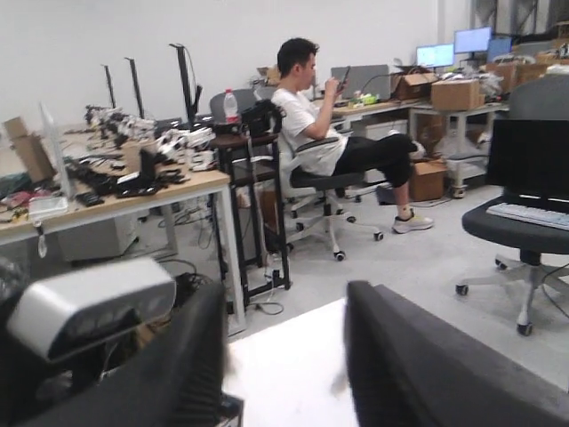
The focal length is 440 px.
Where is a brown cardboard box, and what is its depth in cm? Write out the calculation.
Position in the image: (428, 180)
Opposite edges: (428, 160), (428, 199)
Apparent size = 199 − 160 = 39 px
Real size ≈ 30.4 cm
Distance from the camera = focal length × real size / apparent size = 440 × 30.4 / 39 = 343.0 cm
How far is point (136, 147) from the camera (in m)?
1.93
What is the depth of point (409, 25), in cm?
540.0
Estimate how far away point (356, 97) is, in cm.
365.4
